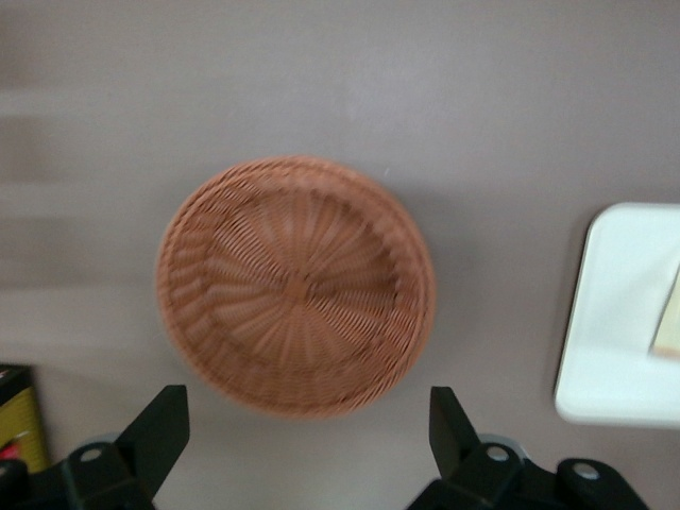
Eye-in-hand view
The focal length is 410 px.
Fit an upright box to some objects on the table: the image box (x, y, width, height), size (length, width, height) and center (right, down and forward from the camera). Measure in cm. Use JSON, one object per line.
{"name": "brown wicker basket", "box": [156, 156, 279, 262], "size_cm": [28.3, 28.2, 6.1], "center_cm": [-4.6, 3.9, 45.6]}

